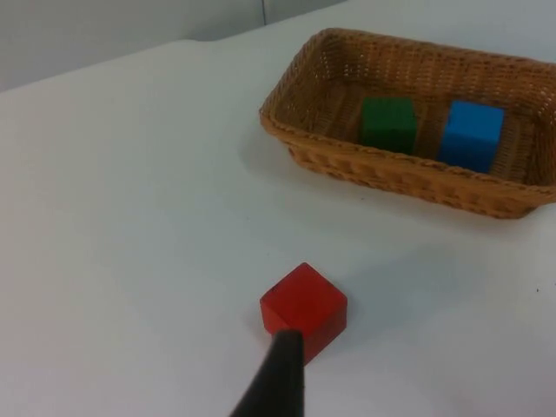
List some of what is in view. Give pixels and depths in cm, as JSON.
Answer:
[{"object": "table", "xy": [131, 218], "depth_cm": 53.5}]

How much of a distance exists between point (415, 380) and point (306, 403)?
0.280ft

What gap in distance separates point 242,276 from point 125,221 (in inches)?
5.54

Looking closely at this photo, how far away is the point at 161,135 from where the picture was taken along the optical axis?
61.6cm

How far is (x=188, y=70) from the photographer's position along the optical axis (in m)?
0.70

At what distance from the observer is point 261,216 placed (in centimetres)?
52.7

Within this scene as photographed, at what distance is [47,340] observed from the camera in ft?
1.48

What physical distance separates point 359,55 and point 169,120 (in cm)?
23.4

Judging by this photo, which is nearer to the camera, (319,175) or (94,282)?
(94,282)

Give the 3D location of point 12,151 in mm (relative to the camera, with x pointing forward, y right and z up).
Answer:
(613, -307, 76)

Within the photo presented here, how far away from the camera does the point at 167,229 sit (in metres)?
0.52

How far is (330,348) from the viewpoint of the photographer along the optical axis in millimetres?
430

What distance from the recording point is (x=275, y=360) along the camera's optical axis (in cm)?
9.9

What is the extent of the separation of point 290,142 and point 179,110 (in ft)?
0.66

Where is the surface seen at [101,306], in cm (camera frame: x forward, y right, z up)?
(47.0, -15.8, -7.7)

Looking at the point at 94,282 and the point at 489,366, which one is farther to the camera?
the point at 94,282

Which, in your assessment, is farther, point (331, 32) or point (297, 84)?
point (331, 32)

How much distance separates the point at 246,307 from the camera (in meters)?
0.46
